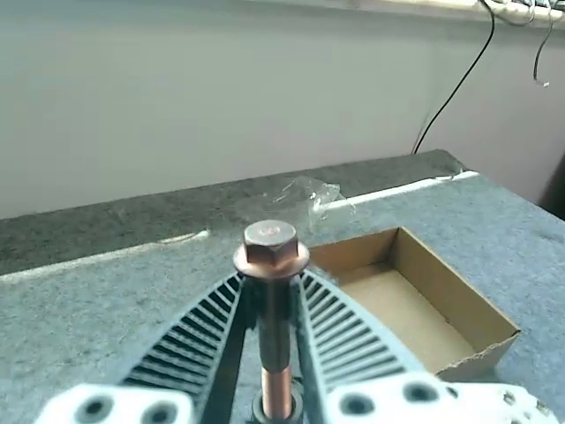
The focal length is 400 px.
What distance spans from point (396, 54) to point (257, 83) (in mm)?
236

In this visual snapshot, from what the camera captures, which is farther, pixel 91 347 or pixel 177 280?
pixel 177 280

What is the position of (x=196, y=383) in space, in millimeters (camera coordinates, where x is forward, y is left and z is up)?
(81, 18, -35)

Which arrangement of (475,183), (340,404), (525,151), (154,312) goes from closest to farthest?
(340,404) → (154,312) → (475,183) → (525,151)

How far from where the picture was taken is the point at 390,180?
2.099 feet

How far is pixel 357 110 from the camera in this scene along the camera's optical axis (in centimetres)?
62.3

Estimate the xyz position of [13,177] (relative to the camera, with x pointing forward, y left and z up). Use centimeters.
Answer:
(42.1, 28.4, 3.6)

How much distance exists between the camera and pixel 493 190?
0.66 m

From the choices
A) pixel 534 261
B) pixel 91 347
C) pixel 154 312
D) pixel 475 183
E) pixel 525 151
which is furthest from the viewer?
pixel 525 151

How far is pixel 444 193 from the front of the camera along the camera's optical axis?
0.63 metres

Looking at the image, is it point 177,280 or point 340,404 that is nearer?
point 340,404

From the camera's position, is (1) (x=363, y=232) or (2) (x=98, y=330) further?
(1) (x=363, y=232)

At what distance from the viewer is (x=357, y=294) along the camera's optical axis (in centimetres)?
40.6

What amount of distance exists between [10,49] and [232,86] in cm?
22.9

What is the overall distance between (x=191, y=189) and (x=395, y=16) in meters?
0.38

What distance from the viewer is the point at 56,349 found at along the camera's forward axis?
0.31m

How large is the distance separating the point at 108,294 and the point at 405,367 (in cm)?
34.1

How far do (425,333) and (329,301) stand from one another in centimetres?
30.7

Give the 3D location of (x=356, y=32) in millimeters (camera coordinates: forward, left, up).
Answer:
(544, -100, 244)

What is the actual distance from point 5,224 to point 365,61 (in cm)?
50.1

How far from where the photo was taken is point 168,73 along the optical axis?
44.7 cm

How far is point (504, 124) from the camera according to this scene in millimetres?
861

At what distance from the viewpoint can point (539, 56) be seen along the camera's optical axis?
795 mm
